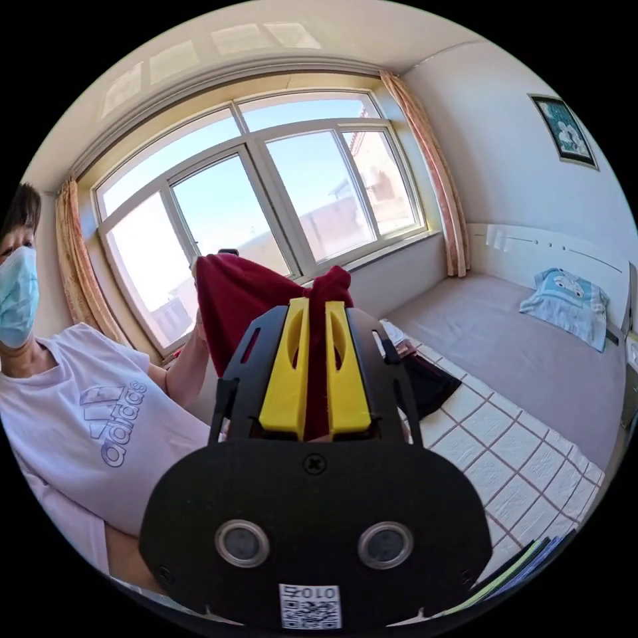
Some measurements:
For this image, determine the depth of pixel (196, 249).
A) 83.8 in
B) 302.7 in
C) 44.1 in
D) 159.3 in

C

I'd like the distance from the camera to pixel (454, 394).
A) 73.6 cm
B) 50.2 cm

A

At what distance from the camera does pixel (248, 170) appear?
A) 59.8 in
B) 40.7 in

B

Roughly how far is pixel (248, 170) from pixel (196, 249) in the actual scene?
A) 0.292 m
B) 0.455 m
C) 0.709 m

C

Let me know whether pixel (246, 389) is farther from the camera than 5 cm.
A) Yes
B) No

A

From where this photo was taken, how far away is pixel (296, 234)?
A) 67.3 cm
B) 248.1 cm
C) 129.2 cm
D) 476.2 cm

C

